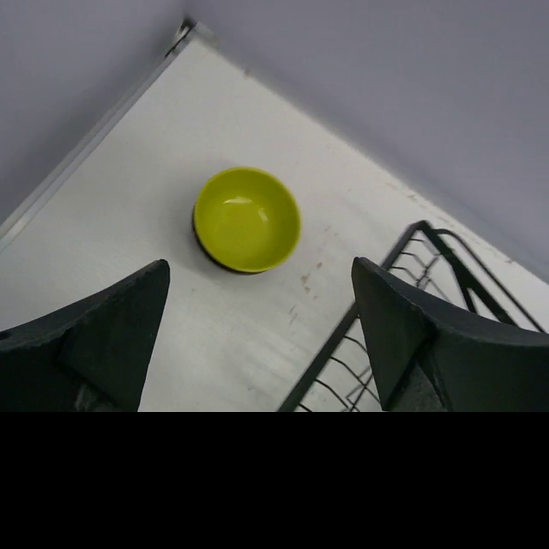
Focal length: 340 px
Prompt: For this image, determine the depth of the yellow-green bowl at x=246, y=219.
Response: 393 mm

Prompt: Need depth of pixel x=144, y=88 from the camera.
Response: 426 mm

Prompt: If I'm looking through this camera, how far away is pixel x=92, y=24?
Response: 304 mm

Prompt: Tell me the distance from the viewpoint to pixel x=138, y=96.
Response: 419 mm

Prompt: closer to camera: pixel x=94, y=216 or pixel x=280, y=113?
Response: pixel x=94, y=216

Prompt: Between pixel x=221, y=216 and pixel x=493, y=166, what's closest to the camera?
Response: pixel x=221, y=216

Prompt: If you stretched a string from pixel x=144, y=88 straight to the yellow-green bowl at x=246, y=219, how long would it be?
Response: 216 mm

